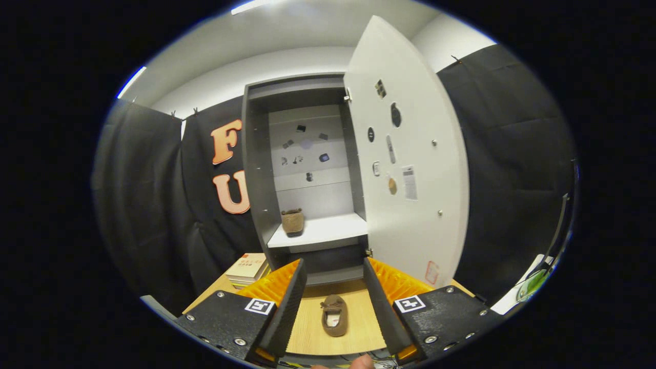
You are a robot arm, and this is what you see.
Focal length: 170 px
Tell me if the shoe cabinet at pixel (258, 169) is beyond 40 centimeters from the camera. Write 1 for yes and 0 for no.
1
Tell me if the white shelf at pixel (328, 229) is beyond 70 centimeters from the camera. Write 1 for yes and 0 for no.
0
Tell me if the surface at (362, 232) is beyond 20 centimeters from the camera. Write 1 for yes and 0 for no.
1
